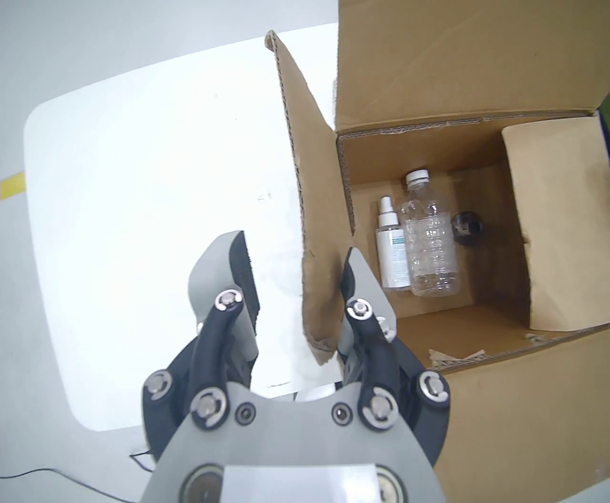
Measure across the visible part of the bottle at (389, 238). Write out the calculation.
Physical span: about 12.6 cm
Opposite edges: (384, 196), (397, 290)
Span in the image = sqrt((397 - 384)^2 + (290 - 196)^2) = 95 px
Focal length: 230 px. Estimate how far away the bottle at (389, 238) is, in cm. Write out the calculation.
Distance from the camera = focal length * physical span / span in the image = 230 * 12.6 / 95 = 30.5 cm
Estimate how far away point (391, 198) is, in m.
0.327
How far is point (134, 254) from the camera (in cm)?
33.0
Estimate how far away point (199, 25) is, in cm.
33.6
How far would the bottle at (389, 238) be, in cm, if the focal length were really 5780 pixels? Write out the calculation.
Distance from the camera = focal length * physical span / span in the image = 5780 * 12.6 / 95 = 766.6 cm
